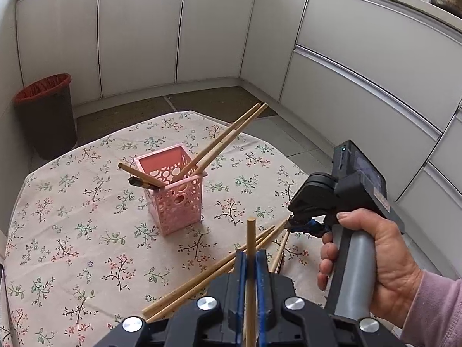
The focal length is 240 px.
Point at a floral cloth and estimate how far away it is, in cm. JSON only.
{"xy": [88, 256], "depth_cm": 28.6}
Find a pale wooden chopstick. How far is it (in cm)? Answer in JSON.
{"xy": [214, 143], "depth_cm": 27.7}
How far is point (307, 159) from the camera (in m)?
1.009
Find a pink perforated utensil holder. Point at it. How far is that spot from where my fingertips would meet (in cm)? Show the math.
Where the fingertips would meet: at (252, 261), depth ≈ 13.1 cm
Pink perforated utensil holder: at (174, 205), depth ≈ 30.9 cm
Forward = object depth - fingertip depth = 30.9 - 13.1 = 17.8 cm
Right of the fingertips ≈ -10.5 cm
Down from the fingertips ≈ -2.5 cm
Total distance = sqrt(forward^2 + right^2 + down^2) = sqrt(17.8^2 + (-10.5)^2 + (-2.5)^2) = 20.8 cm
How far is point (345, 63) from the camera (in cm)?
76.4
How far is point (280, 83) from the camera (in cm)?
108.9
